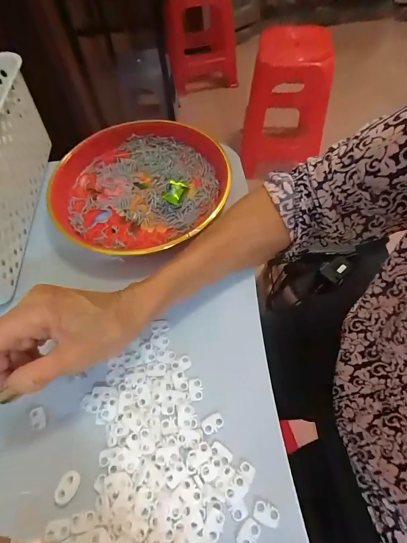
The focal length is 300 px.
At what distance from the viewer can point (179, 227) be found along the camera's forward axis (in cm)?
35.3

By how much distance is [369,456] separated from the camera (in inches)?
12.57

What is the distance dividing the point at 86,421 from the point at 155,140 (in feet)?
1.200

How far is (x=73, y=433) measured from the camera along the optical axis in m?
0.254

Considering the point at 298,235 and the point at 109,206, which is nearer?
the point at 298,235

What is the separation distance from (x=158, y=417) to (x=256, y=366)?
0.097 meters

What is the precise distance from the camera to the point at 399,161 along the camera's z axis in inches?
9.17

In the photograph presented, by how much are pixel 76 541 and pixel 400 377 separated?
314mm

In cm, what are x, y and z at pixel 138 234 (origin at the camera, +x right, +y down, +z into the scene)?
(-7.7, -4.4, 35.1)

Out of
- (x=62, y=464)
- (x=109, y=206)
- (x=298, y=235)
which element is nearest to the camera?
(x=62, y=464)

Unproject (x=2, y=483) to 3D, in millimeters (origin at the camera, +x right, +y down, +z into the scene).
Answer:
(-161, 170, 239)

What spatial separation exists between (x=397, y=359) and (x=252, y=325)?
151mm

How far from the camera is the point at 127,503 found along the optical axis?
0.221 metres

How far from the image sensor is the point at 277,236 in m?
0.299

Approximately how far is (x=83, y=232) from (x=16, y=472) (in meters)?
0.242

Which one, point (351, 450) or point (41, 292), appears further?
point (351, 450)

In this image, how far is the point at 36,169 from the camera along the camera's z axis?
15.52 inches

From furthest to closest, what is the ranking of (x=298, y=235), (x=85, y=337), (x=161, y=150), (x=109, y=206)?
(x=161, y=150) → (x=109, y=206) → (x=298, y=235) → (x=85, y=337)

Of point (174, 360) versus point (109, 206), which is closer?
point (174, 360)

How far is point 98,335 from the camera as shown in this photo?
22.2cm

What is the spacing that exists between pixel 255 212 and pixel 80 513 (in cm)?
29.0

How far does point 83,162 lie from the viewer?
41.4 cm

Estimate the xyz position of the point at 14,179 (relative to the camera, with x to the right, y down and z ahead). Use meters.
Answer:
(-0.216, -0.105, 0.338)
